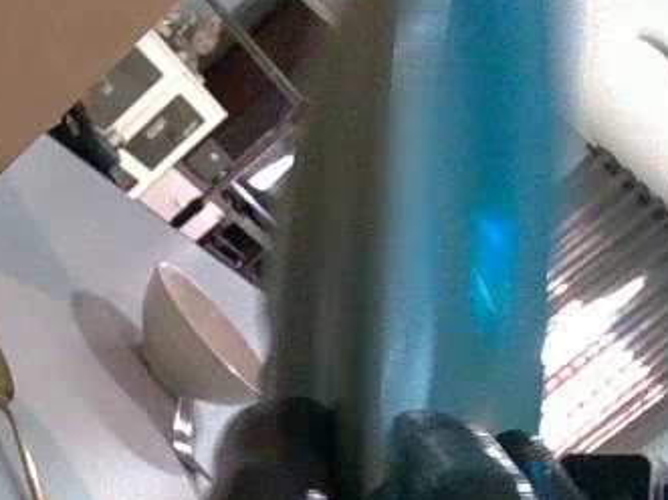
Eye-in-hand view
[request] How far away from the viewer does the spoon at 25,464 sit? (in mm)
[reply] 436
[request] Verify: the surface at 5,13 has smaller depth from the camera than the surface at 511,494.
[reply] no
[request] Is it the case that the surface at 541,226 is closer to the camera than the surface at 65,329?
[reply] yes
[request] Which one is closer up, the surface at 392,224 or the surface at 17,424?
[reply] surface at 392,224
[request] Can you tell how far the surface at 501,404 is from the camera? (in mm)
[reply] 221
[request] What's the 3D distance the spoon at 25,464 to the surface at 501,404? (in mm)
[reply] 315
